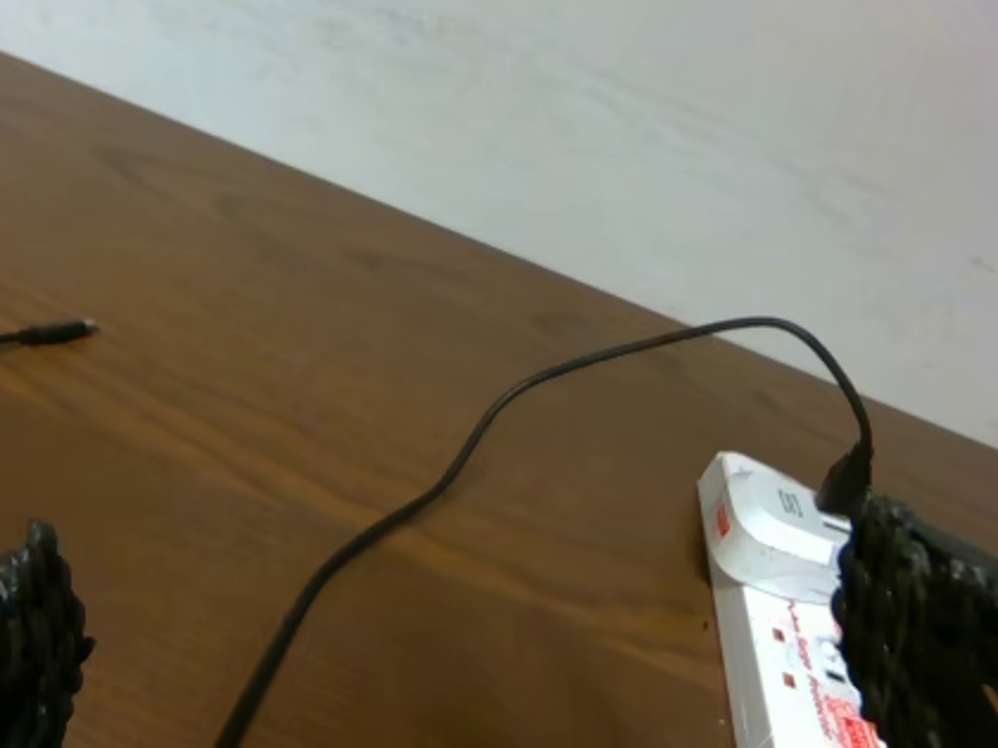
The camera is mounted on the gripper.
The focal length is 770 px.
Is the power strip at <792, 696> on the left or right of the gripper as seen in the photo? Should be right.
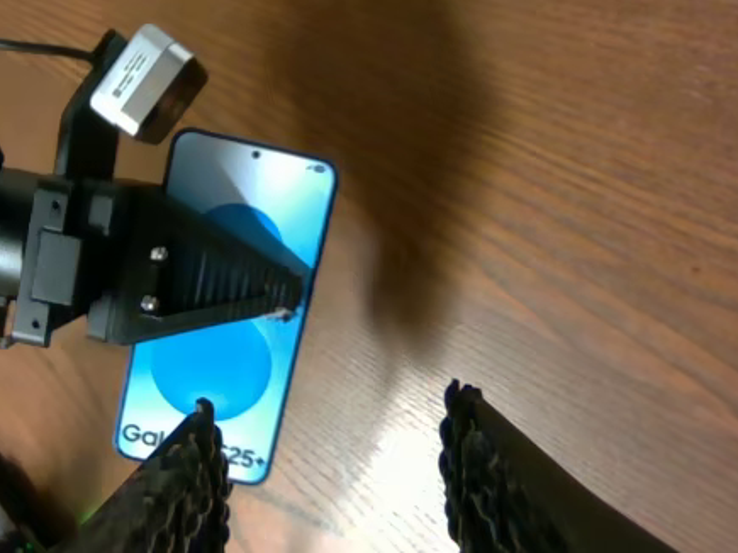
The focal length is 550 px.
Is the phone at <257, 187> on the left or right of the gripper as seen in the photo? Should be left.
